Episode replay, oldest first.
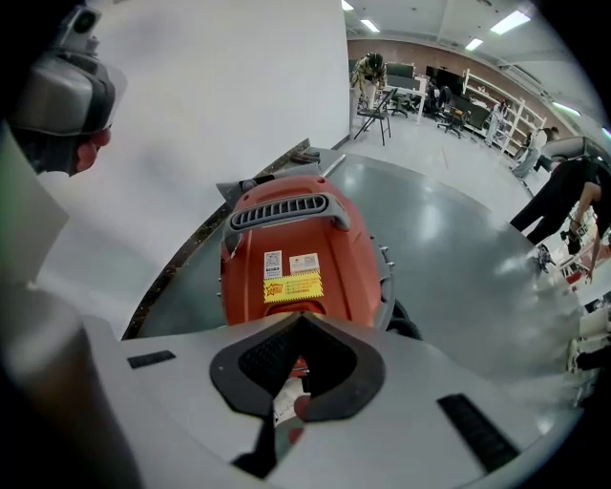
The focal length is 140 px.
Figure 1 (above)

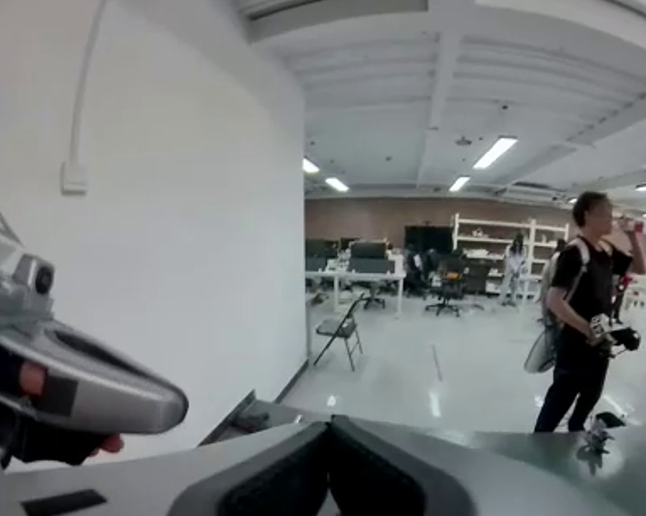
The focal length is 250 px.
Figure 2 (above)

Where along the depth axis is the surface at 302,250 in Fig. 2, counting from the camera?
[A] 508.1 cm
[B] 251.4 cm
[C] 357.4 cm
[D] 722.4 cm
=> B
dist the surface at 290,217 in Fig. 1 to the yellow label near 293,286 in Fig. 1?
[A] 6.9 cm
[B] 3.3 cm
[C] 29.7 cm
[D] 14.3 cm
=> A
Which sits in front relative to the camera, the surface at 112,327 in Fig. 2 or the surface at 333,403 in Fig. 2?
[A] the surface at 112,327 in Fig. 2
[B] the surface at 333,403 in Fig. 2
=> A
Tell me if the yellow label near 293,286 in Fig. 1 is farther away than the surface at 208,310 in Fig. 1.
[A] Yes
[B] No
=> B
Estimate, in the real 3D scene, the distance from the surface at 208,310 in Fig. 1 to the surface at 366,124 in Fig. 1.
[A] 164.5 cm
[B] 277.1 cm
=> B
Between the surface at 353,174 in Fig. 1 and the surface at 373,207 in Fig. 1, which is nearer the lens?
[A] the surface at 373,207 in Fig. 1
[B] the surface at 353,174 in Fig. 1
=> A
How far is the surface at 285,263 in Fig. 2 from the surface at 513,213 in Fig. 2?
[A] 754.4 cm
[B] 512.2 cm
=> B
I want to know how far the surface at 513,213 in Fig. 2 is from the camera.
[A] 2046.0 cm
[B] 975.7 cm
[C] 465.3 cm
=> C
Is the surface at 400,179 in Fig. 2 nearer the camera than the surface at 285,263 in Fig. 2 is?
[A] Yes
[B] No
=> B
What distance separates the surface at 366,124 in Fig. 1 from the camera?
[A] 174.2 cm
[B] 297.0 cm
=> A
